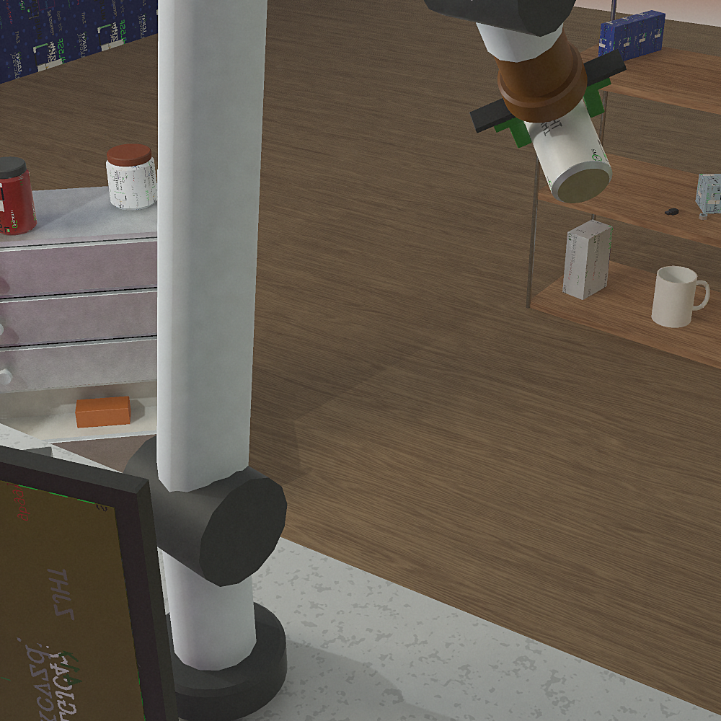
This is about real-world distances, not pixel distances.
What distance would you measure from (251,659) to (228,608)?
60mm

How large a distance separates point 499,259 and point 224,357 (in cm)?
239.7

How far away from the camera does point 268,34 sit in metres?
4.909

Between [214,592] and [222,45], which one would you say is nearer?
[222,45]

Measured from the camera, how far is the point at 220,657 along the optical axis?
0.902 meters

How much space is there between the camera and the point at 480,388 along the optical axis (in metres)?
2.589

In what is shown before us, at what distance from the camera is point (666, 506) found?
223.5cm

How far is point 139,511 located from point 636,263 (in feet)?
9.293

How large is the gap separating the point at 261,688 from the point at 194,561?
14.5 cm

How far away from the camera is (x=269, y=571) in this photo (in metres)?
1.055

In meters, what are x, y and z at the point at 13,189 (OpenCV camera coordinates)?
(-0.589, -0.291, 2.052)

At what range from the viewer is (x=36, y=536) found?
0.412 m

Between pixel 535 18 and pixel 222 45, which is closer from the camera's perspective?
pixel 222 45

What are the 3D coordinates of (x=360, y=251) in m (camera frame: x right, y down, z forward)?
(-0.001, -0.287, 3.175)

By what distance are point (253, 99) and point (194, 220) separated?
8.2 centimetres

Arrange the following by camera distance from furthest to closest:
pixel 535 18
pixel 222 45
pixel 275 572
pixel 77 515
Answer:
pixel 275 572, pixel 535 18, pixel 222 45, pixel 77 515

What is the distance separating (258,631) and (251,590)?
0.182 ft

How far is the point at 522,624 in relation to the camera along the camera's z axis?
197.2 centimetres

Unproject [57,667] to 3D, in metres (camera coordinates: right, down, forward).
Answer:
(-0.112, 0.113, 0.444)

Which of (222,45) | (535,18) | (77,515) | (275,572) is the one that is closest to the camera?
(77,515)

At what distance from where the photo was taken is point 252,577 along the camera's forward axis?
1049 millimetres

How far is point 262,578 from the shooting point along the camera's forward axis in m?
1.047
